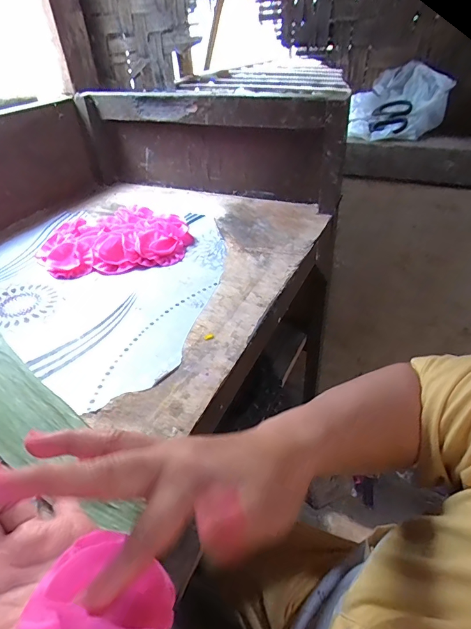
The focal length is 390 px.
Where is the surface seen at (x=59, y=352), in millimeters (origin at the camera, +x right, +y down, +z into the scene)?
(-198, 43, 444)

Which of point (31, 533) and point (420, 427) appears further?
point (420, 427)

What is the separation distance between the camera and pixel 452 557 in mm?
243

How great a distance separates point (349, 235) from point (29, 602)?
30.50 inches

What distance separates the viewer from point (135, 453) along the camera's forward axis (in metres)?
0.20

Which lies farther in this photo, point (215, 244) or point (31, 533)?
point (215, 244)

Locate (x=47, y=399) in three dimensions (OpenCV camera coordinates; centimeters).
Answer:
(-18.4, 8.3, 38.5)

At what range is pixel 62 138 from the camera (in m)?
0.81

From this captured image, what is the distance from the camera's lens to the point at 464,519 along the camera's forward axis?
251mm

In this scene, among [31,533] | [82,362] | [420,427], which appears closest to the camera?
[31,533]

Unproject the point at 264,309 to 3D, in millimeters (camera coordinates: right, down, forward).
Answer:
(36, -7, 490)

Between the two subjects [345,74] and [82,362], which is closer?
[82,362]

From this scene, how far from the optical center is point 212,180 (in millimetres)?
818

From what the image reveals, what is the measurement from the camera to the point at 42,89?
3.075 ft

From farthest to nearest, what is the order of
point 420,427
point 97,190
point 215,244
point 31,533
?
point 97,190 → point 215,244 → point 420,427 → point 31,533

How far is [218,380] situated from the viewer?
1.306 feet

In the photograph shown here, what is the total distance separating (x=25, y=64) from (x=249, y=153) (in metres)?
0.62

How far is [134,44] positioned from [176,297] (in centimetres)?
69.6

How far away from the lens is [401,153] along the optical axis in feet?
2.19

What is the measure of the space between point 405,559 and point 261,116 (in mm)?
634

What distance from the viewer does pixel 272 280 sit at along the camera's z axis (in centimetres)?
54.0

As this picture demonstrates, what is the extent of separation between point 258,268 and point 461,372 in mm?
321

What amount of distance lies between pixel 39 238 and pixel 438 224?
27.41 inches
